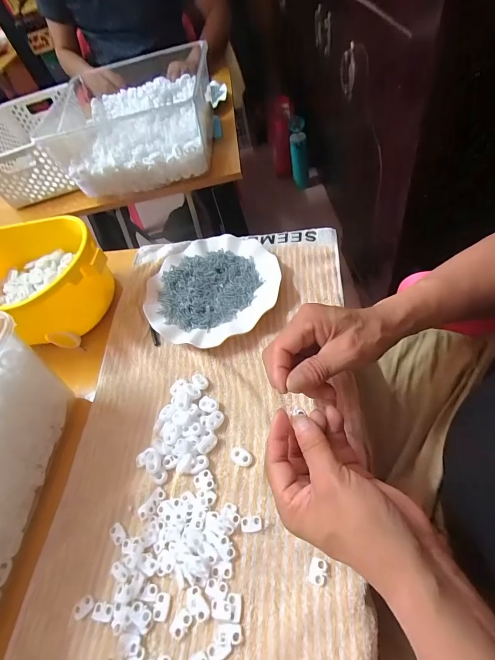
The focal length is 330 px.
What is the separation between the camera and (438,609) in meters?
0.182

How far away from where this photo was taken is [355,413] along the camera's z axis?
0.334 m

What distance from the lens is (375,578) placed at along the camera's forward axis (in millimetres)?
201

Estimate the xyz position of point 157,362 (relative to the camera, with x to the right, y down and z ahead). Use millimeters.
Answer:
(-114, 41, 415)

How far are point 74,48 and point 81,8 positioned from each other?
171 mm

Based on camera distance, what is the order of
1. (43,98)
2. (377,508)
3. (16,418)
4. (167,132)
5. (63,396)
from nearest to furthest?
(377,508) → (16,418) → (63,396) → (167,132) → (43,98)

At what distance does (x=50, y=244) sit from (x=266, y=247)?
0.328 metres

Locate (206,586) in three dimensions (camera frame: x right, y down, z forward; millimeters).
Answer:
(-34, 215, 274)

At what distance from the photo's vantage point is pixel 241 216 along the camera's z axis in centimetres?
117.2

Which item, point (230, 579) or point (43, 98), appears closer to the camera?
point (230, 579)

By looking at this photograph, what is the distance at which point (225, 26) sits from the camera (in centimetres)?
111.0

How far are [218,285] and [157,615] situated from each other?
0.351 meters

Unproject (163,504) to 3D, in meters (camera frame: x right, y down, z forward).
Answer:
(-0.081, 0.168, 0.317)

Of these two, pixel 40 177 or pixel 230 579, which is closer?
pixel 230 579

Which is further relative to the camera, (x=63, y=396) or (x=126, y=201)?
(x=126, y=201)

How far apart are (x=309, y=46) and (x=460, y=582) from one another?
4.800ft

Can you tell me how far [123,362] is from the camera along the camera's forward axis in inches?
16.77

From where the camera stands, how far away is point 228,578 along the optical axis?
275 mm

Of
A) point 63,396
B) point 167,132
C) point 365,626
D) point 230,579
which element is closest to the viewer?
point 365,626

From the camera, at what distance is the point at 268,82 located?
4.469 ft

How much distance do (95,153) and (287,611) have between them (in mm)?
748

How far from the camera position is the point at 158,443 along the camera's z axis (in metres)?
0.346

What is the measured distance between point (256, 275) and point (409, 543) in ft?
1.092
